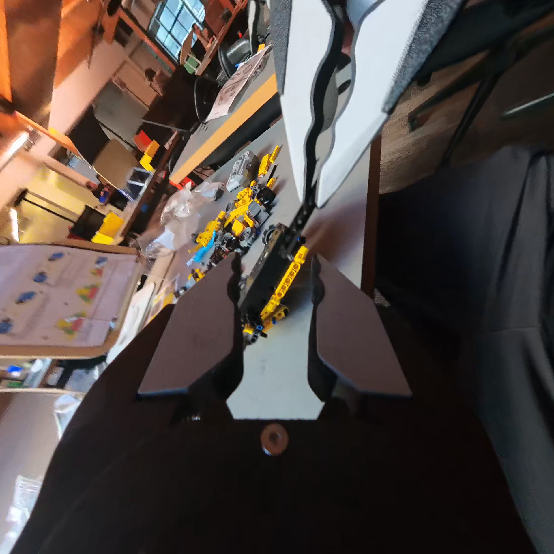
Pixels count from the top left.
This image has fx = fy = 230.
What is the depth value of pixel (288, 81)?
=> Depth: 13.6 cm.
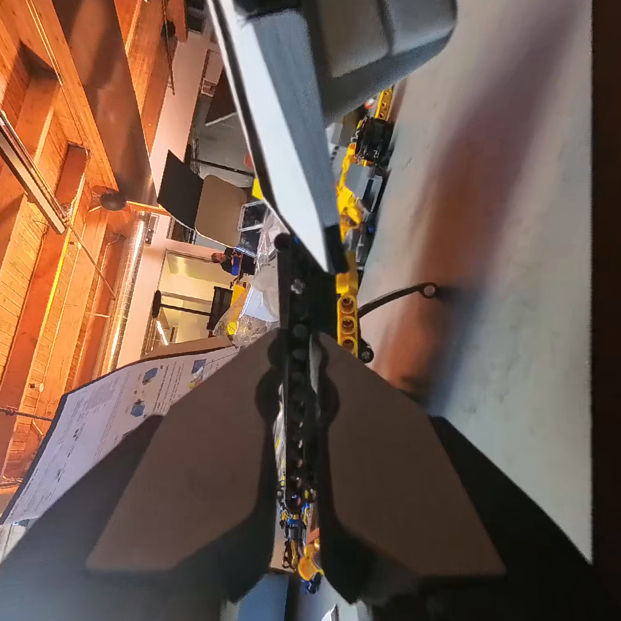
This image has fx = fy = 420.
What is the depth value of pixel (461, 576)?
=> Depth: 5.9 cm.
